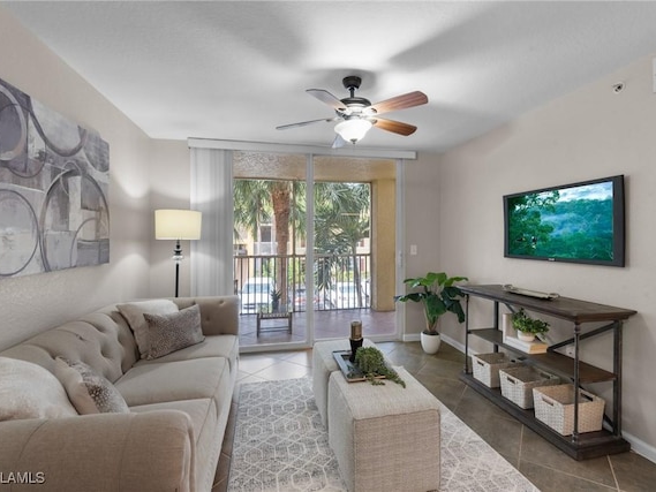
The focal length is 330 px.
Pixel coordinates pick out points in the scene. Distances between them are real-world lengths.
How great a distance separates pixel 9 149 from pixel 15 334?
0.95 metres

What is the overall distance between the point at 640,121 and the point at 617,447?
2058 mm

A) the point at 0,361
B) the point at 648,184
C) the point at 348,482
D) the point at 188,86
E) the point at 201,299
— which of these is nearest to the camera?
the point at 0,361

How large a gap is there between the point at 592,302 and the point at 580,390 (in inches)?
25.0

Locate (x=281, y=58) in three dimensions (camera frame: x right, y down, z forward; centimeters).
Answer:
(-29, -118, 208)

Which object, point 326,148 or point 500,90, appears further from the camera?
point 326,148

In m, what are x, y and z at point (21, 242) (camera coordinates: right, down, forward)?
(-1.57, -0.02, 1.72)

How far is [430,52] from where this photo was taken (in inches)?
78.8

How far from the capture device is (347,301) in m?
4.73

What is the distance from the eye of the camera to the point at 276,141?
382 centimetres

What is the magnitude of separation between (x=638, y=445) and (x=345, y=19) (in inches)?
121

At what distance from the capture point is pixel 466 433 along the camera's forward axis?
7.32ft

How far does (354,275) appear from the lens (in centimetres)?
467

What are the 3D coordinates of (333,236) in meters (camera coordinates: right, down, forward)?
(0.08, -0.12, 4.36)

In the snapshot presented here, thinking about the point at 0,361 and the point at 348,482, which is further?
the point at 348,482

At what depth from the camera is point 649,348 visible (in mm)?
1986

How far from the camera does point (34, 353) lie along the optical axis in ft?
4.99

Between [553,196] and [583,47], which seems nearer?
[583,47]

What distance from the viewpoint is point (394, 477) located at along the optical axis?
5.31 ft

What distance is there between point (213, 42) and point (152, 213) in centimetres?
239

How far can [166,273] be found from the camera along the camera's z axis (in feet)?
12.5

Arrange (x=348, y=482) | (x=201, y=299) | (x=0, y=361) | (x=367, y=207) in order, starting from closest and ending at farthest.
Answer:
(x=0, y=361) < (x=348, y=482) < (x=201, y=299) < (x=367, y=207)

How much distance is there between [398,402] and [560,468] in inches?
44.9
